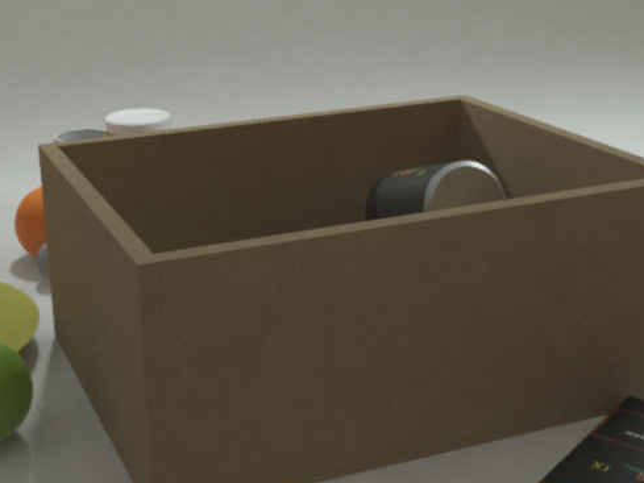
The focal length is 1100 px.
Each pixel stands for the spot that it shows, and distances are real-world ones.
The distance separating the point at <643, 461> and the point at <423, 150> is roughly 15.1 in.
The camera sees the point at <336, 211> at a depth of 39.3 in.
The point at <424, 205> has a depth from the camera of 33.3 in.
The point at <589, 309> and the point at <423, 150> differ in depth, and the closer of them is the point at <589, 309>.
